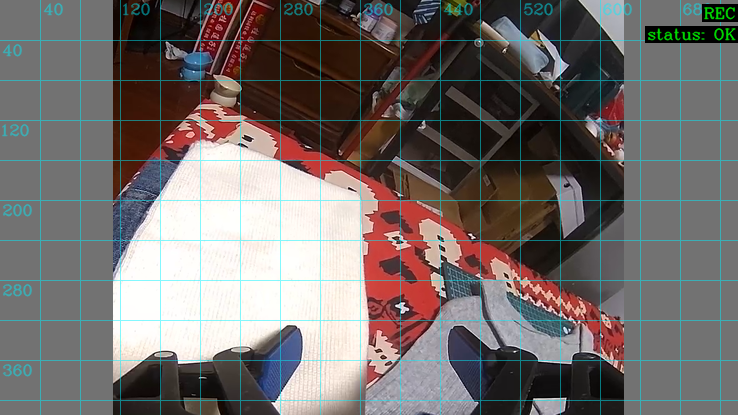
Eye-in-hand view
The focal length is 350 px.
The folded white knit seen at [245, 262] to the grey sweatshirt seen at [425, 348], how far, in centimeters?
Approximately 18.8 centimeters
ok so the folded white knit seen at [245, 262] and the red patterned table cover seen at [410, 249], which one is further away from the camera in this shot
The red patterned table cover
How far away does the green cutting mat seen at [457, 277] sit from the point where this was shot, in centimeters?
Approximately 40.2 centimeters
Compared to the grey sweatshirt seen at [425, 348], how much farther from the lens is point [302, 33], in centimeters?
Approximately 88.7 centimeters
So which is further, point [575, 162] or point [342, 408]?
Point [575, 162]
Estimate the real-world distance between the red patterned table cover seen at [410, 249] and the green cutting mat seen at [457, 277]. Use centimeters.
Approximately 7.0 centimeters
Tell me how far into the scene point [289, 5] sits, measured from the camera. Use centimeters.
Approximately 111.6 centimeters
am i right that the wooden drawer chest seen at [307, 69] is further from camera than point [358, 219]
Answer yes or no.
Yes
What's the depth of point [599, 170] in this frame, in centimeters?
Approximately 133.5 centimeters
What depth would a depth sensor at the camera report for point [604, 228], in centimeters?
Approximately 133.1 centimeters
